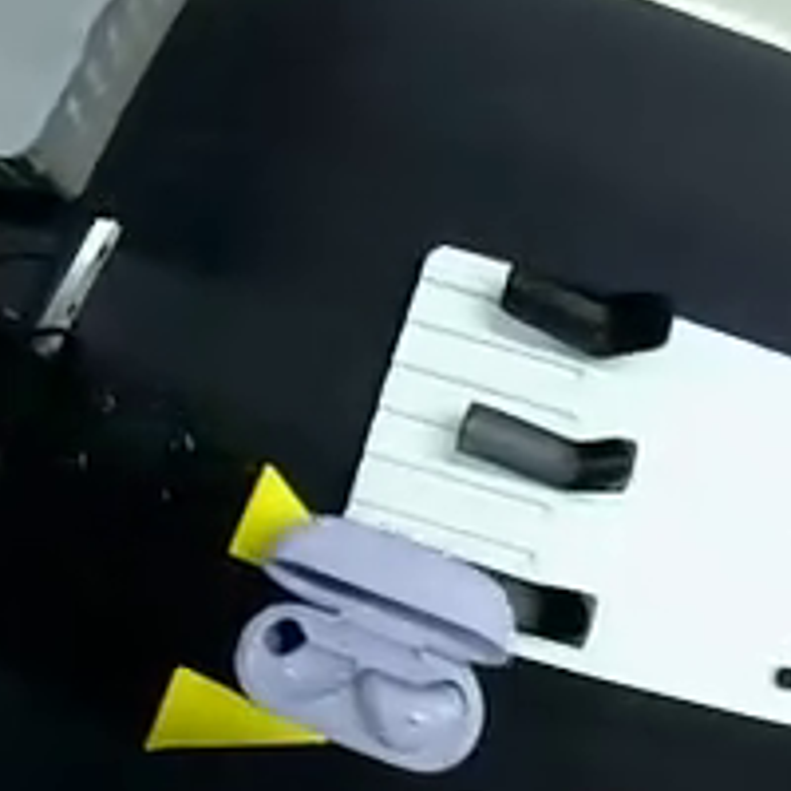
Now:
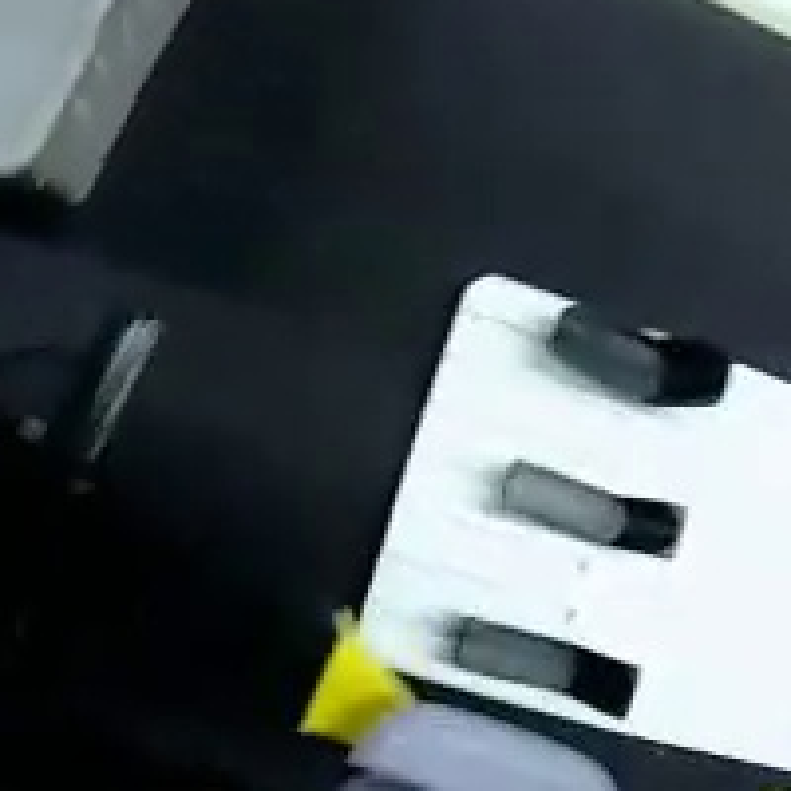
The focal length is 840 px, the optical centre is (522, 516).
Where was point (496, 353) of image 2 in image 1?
[455, 316]
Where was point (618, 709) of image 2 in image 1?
[577, 641]
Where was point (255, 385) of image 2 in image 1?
[233, 351]
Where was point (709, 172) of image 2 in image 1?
[656, 150]
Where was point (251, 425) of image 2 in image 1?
[229, 386]
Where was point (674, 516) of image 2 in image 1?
[623, 450]
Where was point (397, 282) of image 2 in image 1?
[367, 257]
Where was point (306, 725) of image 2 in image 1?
[231, 550]
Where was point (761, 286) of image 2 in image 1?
[709, 251]
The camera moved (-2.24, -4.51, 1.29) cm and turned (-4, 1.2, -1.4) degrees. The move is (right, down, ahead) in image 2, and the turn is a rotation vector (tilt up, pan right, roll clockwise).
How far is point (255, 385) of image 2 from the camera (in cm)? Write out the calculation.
Match in image 1: (233, 351)
Lens distortion: too large to triangulate
Depth by eye ~ 31.7 cm
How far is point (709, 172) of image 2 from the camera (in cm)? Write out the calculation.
Match in image 1: (656, 150)
Lens distortion: too large to triangulate
Depth by eye ~ 34.7 cm
